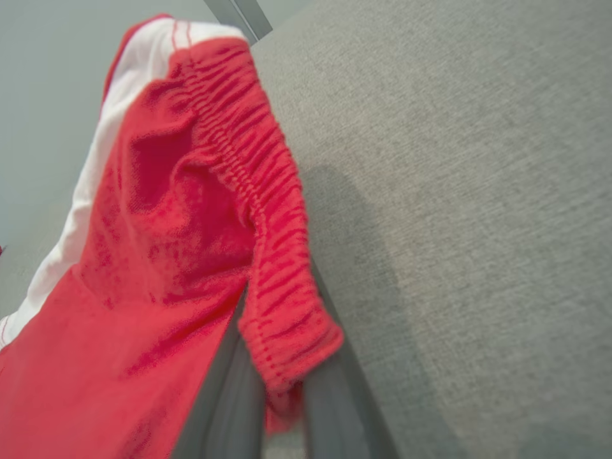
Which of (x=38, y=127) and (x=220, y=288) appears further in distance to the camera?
(x=38, y=127)

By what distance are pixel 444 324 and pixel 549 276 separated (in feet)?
0.109

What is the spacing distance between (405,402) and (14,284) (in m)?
0.391

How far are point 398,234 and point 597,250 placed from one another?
2.26 inches

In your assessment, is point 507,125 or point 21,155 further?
point 21,155

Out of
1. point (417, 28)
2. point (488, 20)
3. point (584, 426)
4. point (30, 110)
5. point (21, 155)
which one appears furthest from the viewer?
point (21, 155)

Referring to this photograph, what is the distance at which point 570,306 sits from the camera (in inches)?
3.73

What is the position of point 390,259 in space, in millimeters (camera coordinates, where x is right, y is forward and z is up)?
(32, 123, -11)

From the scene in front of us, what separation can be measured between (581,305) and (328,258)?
80mm

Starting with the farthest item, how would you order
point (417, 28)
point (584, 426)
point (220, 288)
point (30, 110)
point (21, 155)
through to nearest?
point (21, 155) > point (30, 110) > point (417, 28) > point (220, 288) > point (584, 426)

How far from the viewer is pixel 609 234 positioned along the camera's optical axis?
0.098 m

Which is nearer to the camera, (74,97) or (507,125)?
(507,125)

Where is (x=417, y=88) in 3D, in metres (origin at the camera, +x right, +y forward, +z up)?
(0.054, 0.158, 0.069)

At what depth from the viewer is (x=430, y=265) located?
0.116 metres

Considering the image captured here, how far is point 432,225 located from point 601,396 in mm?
65

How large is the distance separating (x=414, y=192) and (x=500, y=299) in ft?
0.162

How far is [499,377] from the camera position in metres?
0.094

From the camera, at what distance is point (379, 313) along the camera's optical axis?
11.6 centimetres

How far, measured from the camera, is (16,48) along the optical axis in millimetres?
481

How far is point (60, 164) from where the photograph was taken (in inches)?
26.17

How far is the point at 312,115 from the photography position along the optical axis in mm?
185

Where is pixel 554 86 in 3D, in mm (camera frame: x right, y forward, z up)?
(96, 127, 55)

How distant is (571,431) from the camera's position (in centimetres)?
8.4
